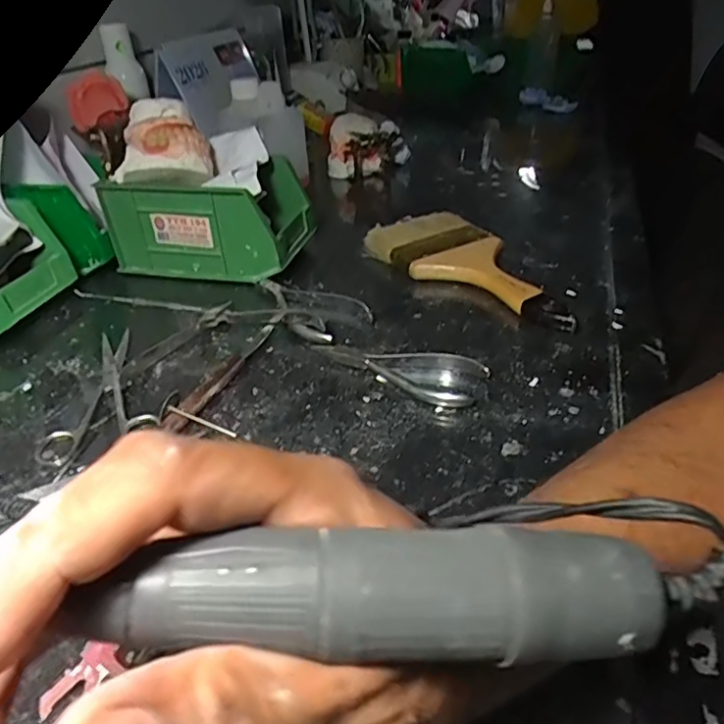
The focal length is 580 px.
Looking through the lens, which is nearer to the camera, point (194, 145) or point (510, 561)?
point (510, 561)

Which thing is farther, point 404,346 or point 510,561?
point 404,346

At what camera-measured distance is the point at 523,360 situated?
0.405m

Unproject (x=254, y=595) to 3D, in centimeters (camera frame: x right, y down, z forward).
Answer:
(-2.1, 4.5, 11.2)

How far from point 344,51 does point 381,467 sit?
1.162 metres

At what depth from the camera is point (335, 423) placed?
1.184 feet

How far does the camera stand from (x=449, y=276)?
50.2 cm

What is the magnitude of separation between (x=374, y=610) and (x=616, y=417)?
0.931ft

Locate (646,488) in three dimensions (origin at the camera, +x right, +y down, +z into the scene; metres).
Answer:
(0.106, 0.047, 0.217)

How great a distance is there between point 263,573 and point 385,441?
0.757 ft

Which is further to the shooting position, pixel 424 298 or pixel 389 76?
pixel 389 76

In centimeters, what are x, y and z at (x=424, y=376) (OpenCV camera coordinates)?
(4.3, 1.0, 40.1)

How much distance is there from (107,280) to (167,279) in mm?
57

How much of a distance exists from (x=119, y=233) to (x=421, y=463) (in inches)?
14.71

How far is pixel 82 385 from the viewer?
1.335 ft

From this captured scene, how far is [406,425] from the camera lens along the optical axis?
1.162 ft

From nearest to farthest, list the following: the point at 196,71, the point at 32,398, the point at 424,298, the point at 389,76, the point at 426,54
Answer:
the point at 32,398
the point at 424,298
the point at 196,71
the point at 426,54
the point at 389,76

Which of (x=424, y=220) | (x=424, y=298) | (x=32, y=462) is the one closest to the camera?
(x=32, y=462)

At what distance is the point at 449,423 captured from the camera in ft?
1.166

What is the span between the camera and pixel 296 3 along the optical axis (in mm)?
1173

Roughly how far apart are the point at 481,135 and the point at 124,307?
1.130 m

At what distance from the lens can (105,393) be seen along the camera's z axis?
1.284 ft

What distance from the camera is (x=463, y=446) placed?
1.104 ft
